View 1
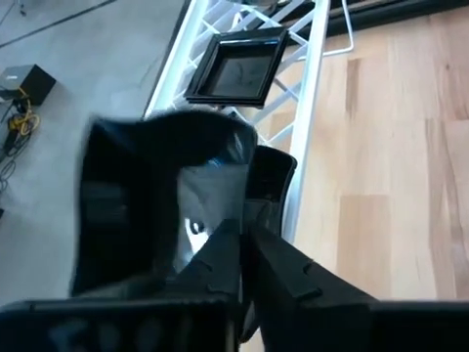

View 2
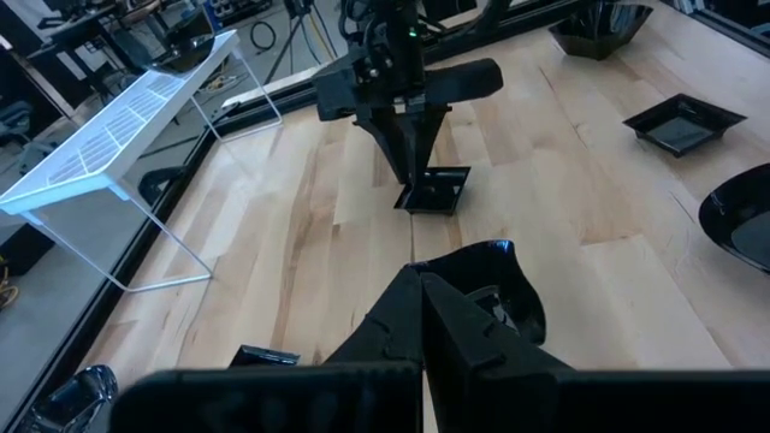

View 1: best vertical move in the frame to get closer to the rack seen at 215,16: up
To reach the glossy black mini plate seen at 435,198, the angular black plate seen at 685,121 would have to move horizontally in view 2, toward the left.
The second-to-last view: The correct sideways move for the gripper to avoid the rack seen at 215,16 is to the right.
